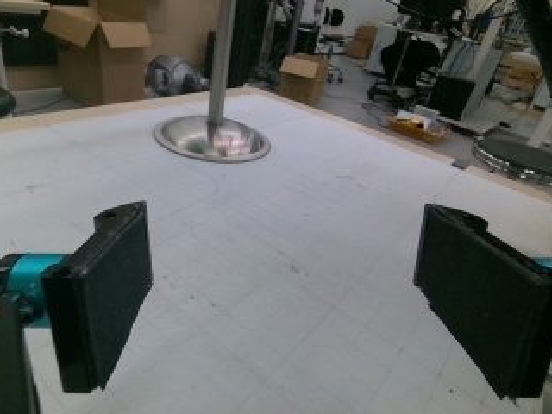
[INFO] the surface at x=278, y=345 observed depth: 8.6 in
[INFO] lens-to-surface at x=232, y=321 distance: 9.0 in
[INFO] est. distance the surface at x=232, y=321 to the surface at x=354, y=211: 7.7 in
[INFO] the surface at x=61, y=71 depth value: 90.8 in
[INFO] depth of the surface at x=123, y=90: 86.2 in
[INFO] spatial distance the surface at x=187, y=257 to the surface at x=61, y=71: 102.2 in
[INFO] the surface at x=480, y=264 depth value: 3.2 in
